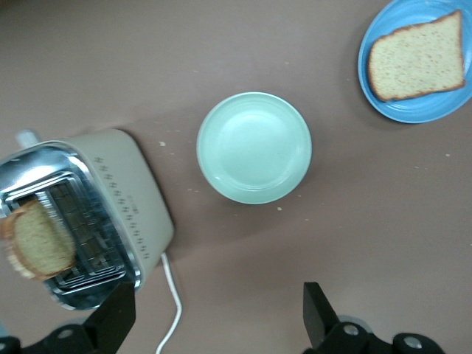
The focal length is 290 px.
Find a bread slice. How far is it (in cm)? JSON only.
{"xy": [417, 60], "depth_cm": 44.1}
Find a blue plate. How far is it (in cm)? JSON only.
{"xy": [400, 12], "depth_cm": 43.7}
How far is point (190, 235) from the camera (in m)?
0.584
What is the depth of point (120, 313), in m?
0.132
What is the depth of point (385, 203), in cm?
53.7
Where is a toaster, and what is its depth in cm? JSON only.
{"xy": [92, 181], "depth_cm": 37.2}
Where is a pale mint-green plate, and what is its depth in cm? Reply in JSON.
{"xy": [254, 140], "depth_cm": 51.3}
